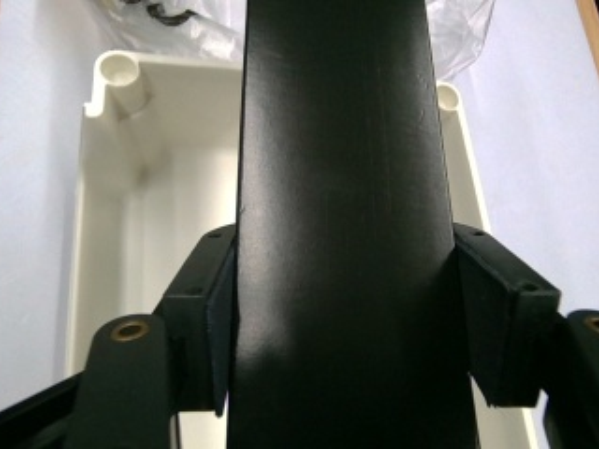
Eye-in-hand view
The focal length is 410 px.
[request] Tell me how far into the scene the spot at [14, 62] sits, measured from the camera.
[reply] The spot at [14, 62] sits about 25.4 cm away.
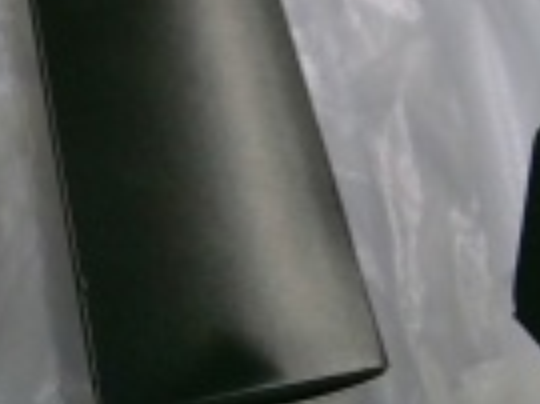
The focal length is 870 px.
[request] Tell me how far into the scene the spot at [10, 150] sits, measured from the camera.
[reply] The spot at [10, 150] sits about 19.2 cm away.
